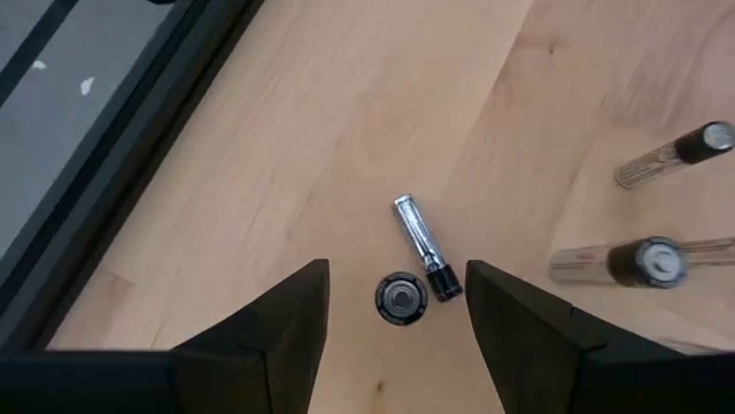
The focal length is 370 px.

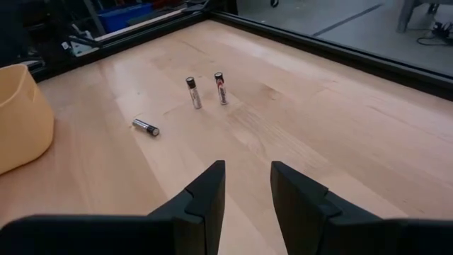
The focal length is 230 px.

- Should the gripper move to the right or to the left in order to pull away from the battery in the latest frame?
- Right.
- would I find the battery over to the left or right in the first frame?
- Right.
